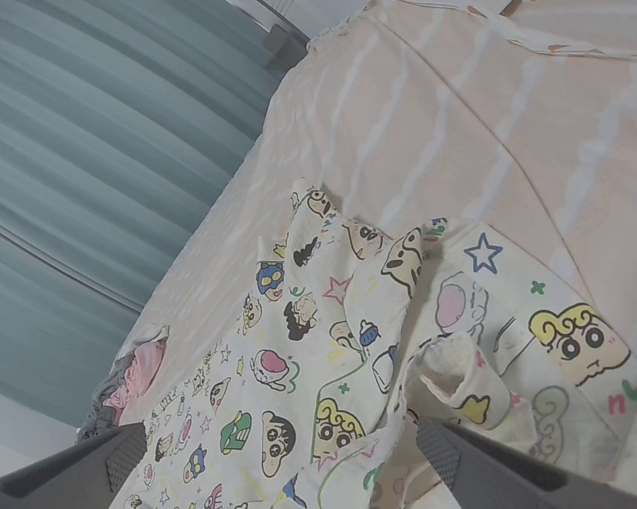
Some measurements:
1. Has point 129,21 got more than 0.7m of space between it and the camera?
Yes
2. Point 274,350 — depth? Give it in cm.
Approximately 27.6cm.
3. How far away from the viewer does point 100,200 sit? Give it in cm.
Approximately 130.9cm.
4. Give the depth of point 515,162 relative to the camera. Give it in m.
Point 515,162 sits about 0.185m away.
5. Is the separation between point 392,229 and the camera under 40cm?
Yes
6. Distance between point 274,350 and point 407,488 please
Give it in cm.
I get 18.3cm.
